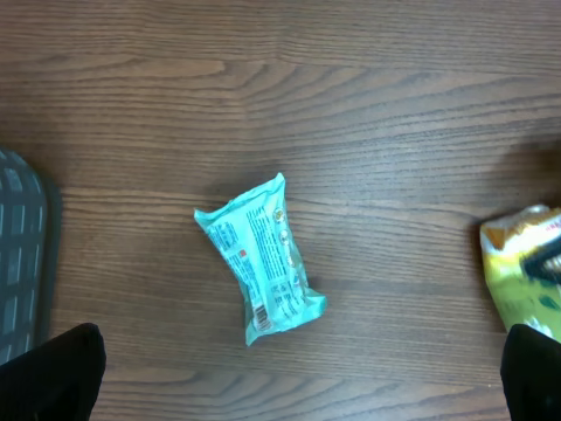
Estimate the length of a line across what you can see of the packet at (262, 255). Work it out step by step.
Physical span ~ 11.9 cm
Endpoints: (238, 196), (293, 328)
Span in pixels = sqrt((293 - 238)**2 + (328 - 196)**2) = 143 px
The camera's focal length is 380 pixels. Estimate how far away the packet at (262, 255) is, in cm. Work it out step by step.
Depth = focal length * physical span / span in pixels = 380 * 11.9 / 143 = 31.6 cm
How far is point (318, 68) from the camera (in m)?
0.34
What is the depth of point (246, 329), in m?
0.35
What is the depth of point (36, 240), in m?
0.30
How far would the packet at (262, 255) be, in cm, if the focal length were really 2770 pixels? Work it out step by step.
Depth = focal length * physical span / span in pixels = 2770 * 11.9 / 143 = 230.5 cm
